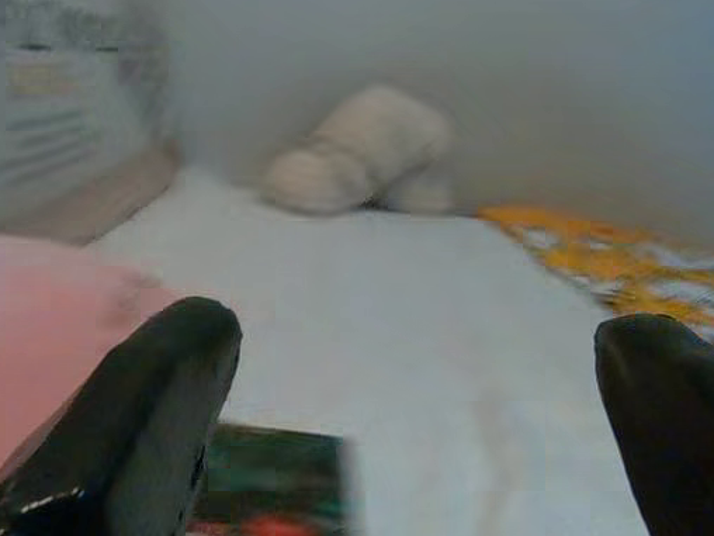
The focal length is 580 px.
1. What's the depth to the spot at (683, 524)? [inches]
2.8 in
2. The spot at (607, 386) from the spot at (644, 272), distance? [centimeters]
117.2 cm
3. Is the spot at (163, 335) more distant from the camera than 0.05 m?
Yes
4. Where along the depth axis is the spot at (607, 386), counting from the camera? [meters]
0.097 m
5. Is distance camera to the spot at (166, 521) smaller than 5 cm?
No
